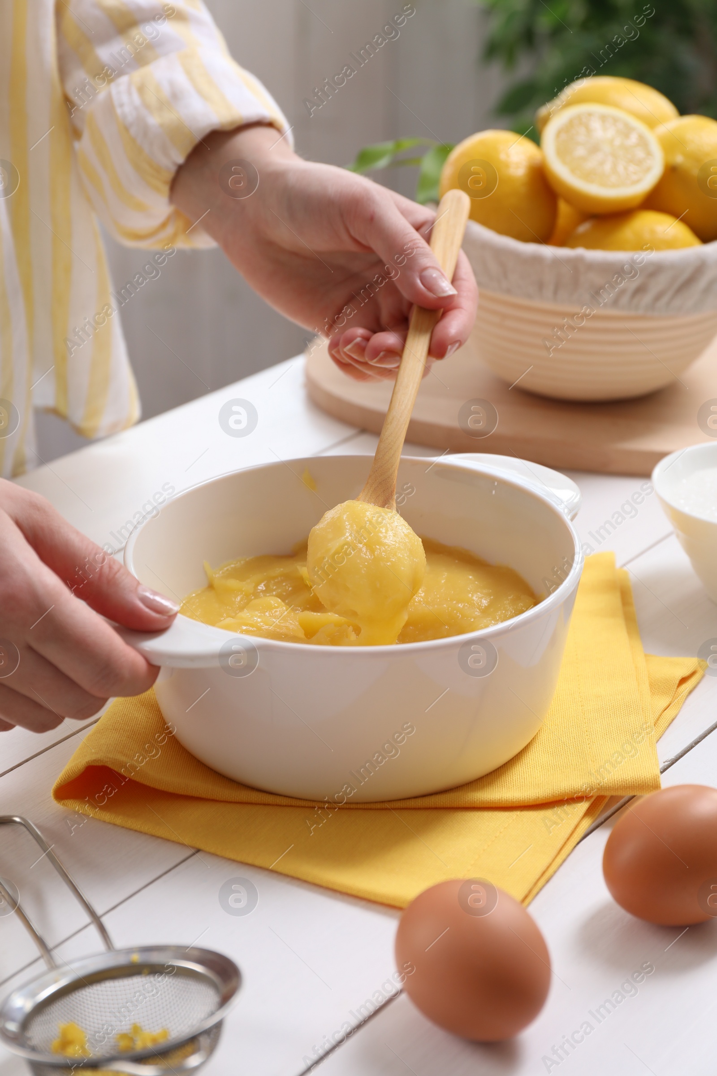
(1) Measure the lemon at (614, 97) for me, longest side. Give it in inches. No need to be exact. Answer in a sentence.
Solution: From one end to the other, the lemon at (614, 97) is roughly 3 in.
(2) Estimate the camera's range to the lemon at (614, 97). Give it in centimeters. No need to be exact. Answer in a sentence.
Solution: The lemon at (614, 97) appears at a camera distance of 88 cm.
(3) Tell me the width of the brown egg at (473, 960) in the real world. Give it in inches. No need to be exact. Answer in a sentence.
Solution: From the image, the width of the brown egg at (473, 960) is estimated at 2 in.
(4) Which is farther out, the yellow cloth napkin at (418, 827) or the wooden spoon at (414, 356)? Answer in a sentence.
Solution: As for the yellow cloth napkin at (418, 827) and the wooden spoon at (414, 356), the farther away is the wooden spoon.
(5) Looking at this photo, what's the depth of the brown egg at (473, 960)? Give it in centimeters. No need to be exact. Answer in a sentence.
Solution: The brown egg at (473, 960) is at a depth of 49 cm.
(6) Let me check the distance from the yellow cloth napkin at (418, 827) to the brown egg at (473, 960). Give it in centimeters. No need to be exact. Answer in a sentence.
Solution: The Euclidean distance from the yellow cloth napkin at (418, 827) to the brown egg at (473, 960) measures 9 cm.
